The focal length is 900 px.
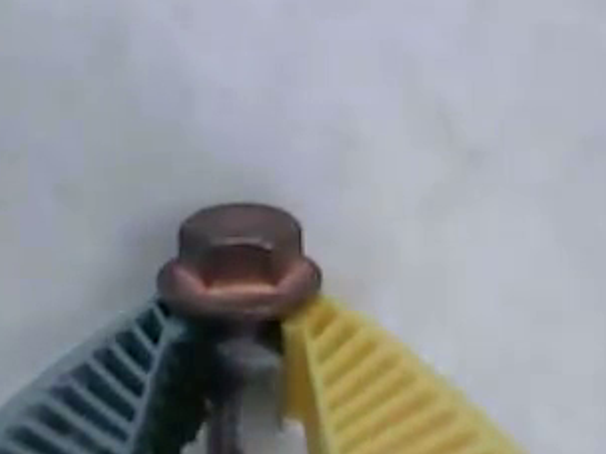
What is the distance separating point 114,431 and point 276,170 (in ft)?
0.14

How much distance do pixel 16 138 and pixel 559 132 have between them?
0.08 metres

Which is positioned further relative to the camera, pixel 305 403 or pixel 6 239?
pixel 6 239

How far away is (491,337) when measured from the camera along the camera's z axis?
13.1 cm

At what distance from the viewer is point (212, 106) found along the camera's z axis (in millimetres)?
125

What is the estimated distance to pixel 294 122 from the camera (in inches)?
4.93

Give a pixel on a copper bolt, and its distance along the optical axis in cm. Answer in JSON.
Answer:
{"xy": [240, 263], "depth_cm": 11.4}

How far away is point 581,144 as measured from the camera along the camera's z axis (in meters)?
0.12

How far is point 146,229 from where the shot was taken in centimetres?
13.0

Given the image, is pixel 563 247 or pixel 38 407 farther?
pixel 563 247

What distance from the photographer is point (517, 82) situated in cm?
12.3

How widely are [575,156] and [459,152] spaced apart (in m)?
0.02

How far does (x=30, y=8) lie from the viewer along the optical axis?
0.404 ft

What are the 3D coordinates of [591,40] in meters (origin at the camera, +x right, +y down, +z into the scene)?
(0.039, -0.025, 0.121)

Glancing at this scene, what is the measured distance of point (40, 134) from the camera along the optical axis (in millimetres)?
127

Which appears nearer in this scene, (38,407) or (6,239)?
(38,407)

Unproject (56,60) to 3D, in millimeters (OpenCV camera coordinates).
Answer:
(-35, -23, 125)

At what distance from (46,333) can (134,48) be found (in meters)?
0.04
